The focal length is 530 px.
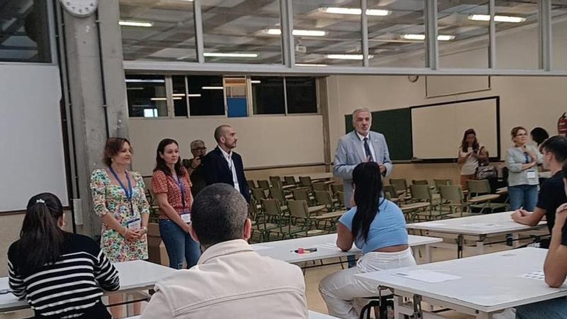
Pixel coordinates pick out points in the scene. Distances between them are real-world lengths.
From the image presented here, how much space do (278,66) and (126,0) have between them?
1661 millimetres

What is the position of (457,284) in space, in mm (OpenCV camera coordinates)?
(835, 599, 2545)

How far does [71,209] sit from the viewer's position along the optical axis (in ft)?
15.4

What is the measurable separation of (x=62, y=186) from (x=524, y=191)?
5202 millimetres

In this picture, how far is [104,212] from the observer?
378 centimetres

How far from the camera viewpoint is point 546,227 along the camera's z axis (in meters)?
4.40

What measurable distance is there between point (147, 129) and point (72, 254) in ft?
30.7

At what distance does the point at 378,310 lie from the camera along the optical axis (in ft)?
11.5

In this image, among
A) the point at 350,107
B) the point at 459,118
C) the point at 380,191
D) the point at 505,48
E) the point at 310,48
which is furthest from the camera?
the point at 350,107

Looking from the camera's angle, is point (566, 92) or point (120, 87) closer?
point (120, 87)

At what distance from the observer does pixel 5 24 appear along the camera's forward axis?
178 inches

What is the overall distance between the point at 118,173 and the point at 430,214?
5248 mm

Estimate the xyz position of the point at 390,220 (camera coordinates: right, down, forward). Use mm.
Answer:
(672, 379, 3328)

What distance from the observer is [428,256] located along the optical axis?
4.18 m

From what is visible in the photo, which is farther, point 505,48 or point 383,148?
point 505,48

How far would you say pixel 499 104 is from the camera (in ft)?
32.3

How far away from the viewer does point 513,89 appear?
378 inches

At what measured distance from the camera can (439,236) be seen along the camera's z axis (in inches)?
190

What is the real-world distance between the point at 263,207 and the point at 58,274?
5.36m

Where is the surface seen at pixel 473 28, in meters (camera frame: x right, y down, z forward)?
(2.61, -1.79, 7.28)

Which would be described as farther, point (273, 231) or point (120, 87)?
point (273, 231)

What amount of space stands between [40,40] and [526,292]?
14.0 ft

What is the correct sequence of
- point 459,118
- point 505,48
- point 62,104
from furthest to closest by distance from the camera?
1. point 459,118
2. point 505,48
3. point 62,104
